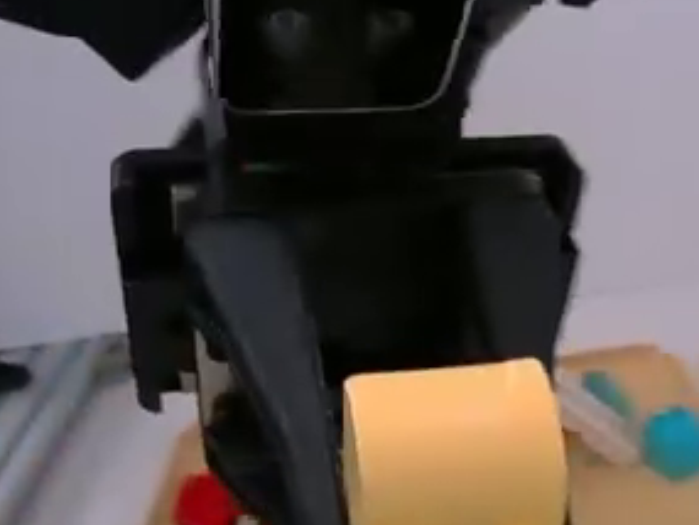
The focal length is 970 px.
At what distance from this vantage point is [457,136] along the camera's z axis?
0.212 metres

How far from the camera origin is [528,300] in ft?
0.613

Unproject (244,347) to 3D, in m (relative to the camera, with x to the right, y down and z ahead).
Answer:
(-0.018, 0.015, 0.173)

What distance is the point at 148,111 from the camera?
0.830 meters

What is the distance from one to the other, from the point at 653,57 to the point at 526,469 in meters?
0.709

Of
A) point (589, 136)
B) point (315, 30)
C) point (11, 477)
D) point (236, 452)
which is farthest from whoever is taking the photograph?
point (589, 136)

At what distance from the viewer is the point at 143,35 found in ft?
0.836

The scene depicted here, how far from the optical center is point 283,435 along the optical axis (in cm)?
16.4

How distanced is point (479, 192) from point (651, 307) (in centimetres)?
65.1

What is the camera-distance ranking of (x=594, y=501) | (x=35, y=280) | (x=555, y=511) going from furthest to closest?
(x=35, y=280)
(x=594, y=501)
(x=555, y=511)

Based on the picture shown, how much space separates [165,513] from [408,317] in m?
0.494

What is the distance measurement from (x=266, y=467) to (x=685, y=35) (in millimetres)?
688

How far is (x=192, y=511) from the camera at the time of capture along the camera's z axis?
0.609m

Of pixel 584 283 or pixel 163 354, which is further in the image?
pixel 584 283

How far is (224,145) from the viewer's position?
0.204 meters

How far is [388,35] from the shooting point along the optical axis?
0.555ft

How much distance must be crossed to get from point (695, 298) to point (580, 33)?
0.243 meters

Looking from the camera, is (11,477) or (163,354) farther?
(11,477)

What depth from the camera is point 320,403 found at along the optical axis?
0.545 feet

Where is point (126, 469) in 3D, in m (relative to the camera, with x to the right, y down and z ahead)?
(-0.167, 0.156, 0.725)

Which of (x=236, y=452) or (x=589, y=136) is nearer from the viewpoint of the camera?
(x=236, y=452)

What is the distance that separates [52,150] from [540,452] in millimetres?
763

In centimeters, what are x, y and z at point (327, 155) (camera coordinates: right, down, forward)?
(-0.4, -2.2, 20.4)
